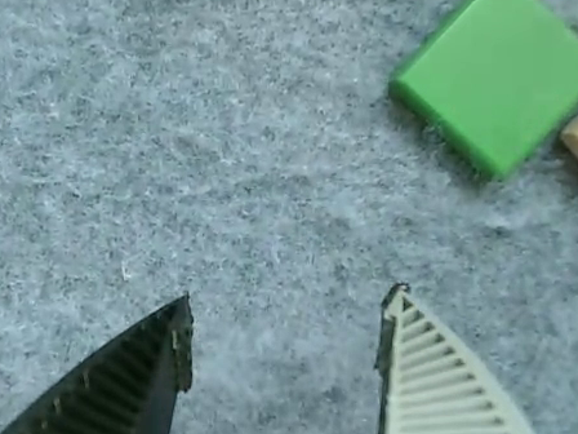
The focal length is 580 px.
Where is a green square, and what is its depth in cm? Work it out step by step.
Position in the image: (497, 66)
Edge pixels: (443, 135), (555, 17)
Size in the image = sqrt((555 - 443)^2 + (135 - 17)^2) = 163 px
Real size ≈ 3.5 cm
Distance from the camera = focal length * real size / size in the image = 580 * 3.5 / 163 = 12.5 cm
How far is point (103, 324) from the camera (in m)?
0.153
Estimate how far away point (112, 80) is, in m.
0.146
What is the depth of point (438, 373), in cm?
9.9
